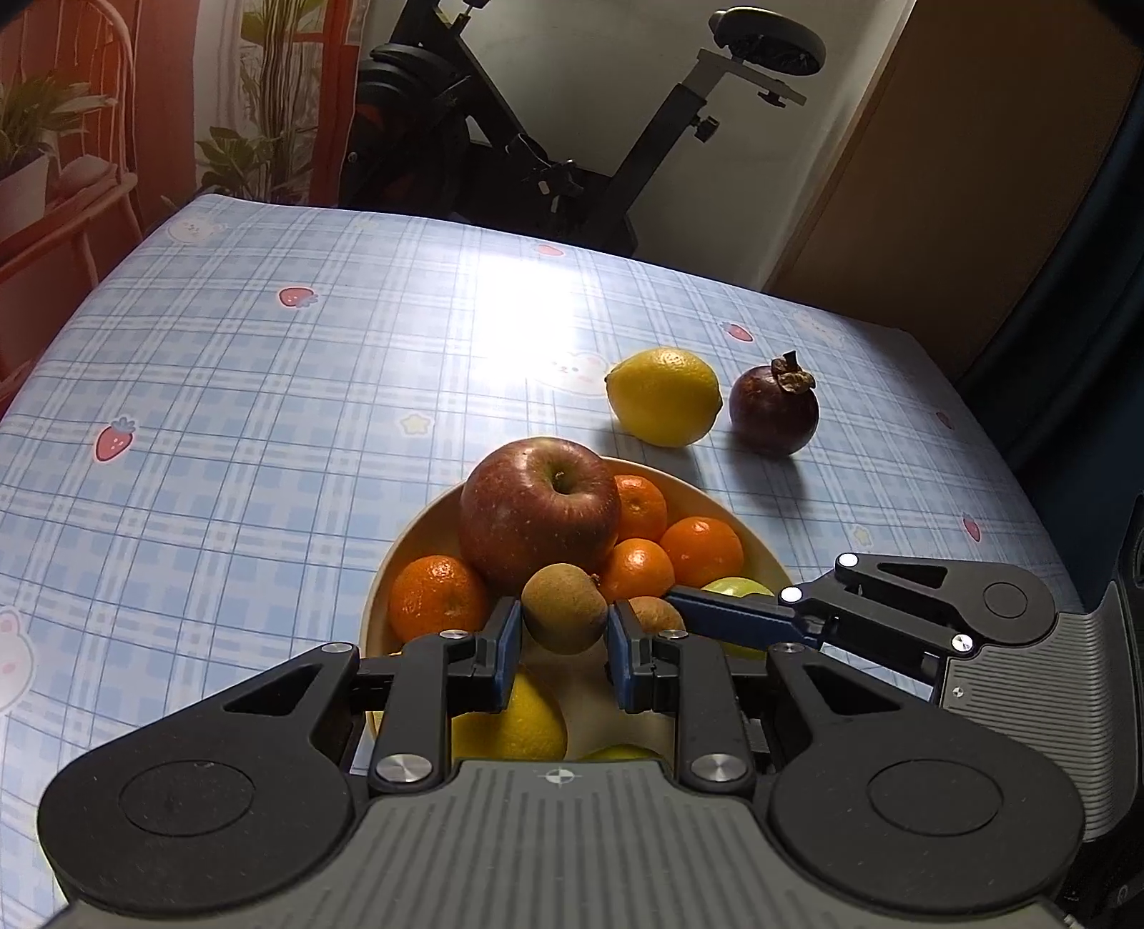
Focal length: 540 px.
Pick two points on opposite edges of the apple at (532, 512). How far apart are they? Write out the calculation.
Real span ~ 6.2 cm
Edges: (459, 534), (617, 488)
Apparent span = sqrt((617 - 459)**2 + (534 - 488)**2) = 165 px
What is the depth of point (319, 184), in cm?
87.3
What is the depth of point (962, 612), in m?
0.134
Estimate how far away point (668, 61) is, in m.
0.897
